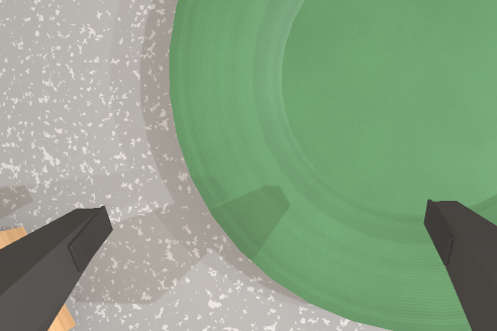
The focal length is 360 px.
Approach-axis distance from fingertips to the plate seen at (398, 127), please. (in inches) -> About 2.0 in.
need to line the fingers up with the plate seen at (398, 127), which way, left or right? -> Easy: right.
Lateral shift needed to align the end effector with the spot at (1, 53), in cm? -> Maybe 12.0 cm left.
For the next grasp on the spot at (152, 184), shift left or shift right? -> Left!
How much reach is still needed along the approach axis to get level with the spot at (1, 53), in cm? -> 8.7 cm from the fingertips.
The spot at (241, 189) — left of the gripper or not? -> yes
